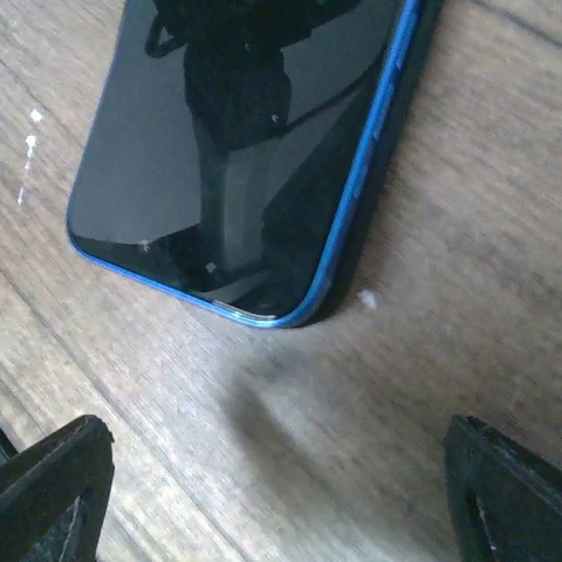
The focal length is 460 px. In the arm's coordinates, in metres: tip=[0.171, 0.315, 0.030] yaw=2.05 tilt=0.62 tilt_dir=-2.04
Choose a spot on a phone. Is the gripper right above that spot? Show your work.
Phone: at (244, 137)
Going straight down, the gripper lands at: (306, 426)
Gap right in the image ≈ -0.007 m
Gap up in the image ≈ 0.065 m
Image right, in the arm's axes = (cos(yaw), sin(yaw)) = (cos(2.05), sin(2.05)) = (-0.461, 0.887)
Image up, in the arm's axes = (-sin(yaw), cos(yaw)) = (-0.887, -0.461)
Move = gap right · image right + gap up · image up = -0.007 · (-0.461, 0.887) + 0.065 · (-0.887, -0.461) = (-0.054, -0.036) m
Goal = tip + move = (0.171, 0.315) + (-0.054, -0.036) = (0.117, 0.279) m
Distance to move = √((-0.054)² + (-0.036)²) = 0.065 m
Lined up (within 0.02 m)? 0.065 ≥ 0.02, so no
